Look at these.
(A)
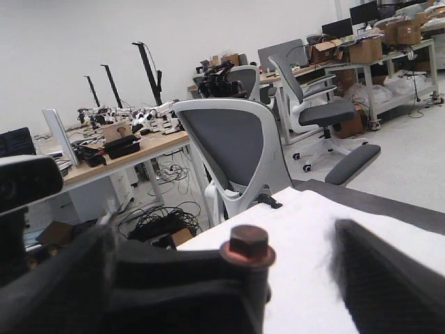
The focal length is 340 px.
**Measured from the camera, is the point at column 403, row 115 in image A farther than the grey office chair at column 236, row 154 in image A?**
Yes.

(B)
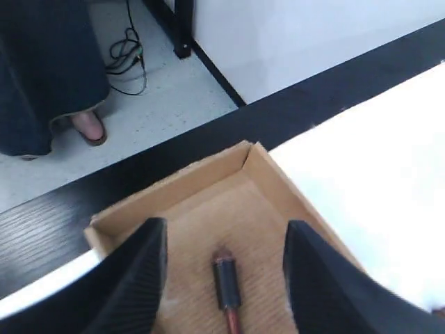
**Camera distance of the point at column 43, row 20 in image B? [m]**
0.75 metres.

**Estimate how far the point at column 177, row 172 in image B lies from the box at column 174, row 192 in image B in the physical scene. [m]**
0.02 metres.

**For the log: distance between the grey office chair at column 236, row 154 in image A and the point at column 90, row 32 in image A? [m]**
3.71 metres.

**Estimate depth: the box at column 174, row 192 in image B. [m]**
0.29 metres.

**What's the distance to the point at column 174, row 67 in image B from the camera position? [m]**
1.36 metres.

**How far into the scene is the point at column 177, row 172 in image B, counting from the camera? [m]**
0.28 metres.

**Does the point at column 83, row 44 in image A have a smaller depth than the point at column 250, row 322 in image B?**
No.

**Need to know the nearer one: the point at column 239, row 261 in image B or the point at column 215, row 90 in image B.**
The point at column 239, row 261 in image B.

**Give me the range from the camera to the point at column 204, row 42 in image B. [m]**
1.33 metres.

